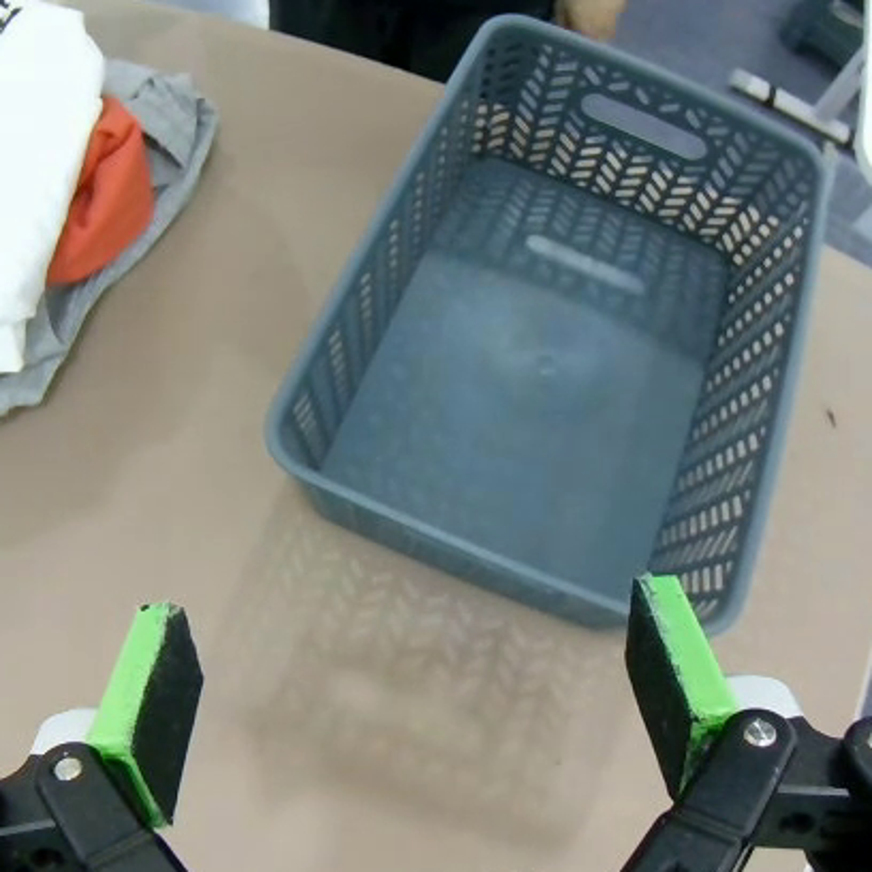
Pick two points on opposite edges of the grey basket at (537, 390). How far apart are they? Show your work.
Actual size ≈ 22.0 cm
Edge pixels: (366, 239), (785, 422)
Size in the image = sqrt((785 - 366)^2 + (422 - 239)^2) = 457 px
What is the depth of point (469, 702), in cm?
40.8
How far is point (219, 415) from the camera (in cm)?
44.9
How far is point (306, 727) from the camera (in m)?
0.394
